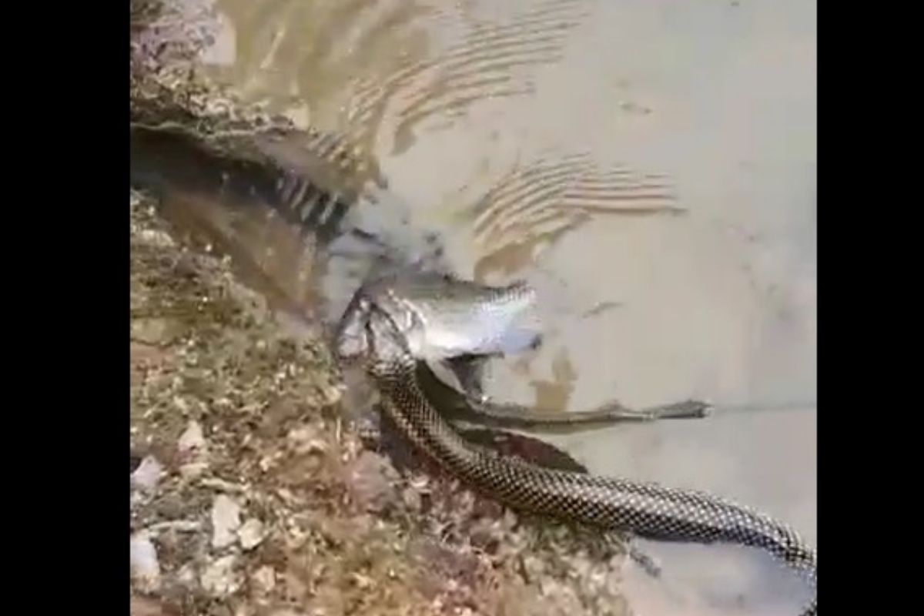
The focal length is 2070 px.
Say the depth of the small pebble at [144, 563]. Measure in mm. 1280
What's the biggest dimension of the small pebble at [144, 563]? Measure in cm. 3.7
